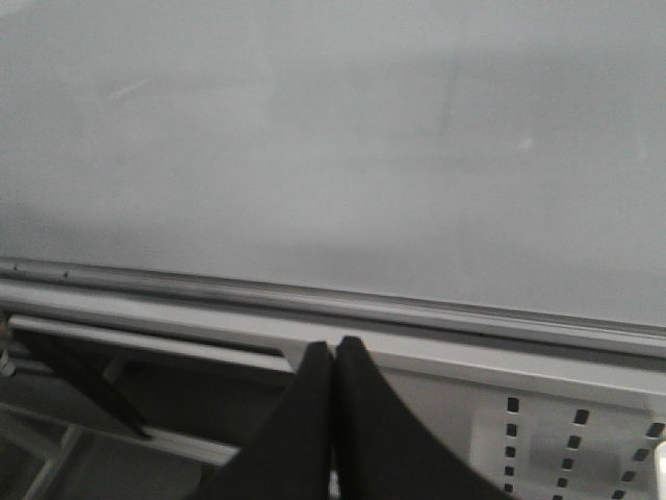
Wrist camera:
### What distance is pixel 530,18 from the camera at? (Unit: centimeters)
15.5 cm

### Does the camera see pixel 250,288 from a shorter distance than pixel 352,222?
no

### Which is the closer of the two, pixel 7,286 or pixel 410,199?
pixel 410,199

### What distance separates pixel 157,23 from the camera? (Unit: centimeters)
19.0 cm

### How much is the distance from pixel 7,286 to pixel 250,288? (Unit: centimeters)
24.2 cm

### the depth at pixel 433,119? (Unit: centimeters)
18.9 cm

